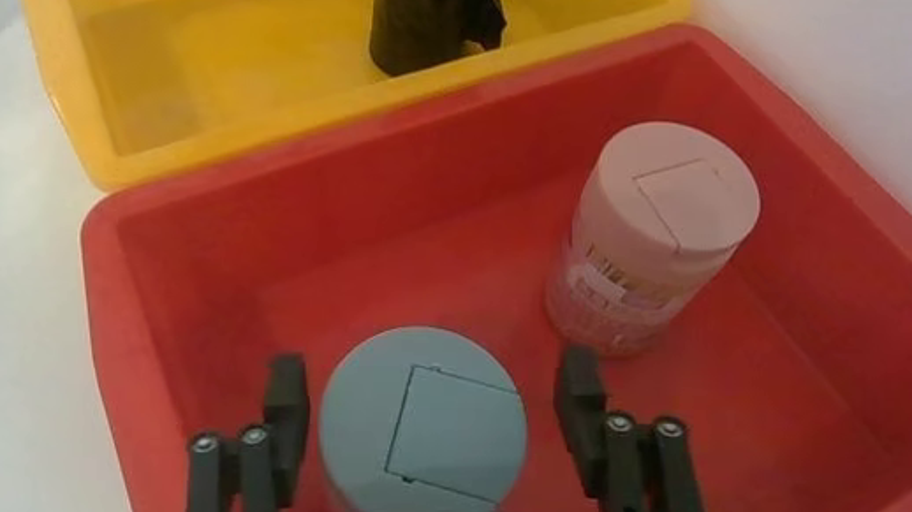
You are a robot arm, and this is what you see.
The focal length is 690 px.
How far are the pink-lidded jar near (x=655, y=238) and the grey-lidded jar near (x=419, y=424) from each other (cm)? approx 8.7 centimeters
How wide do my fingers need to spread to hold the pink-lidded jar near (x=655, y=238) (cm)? The pink-lidded jar near (x=655, y=238): about 4.8 centimeters.
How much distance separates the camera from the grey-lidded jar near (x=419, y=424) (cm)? Roughly 15.7 centimeters from the viewpoint.
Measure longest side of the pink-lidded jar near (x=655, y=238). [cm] 8.5 centimeters.
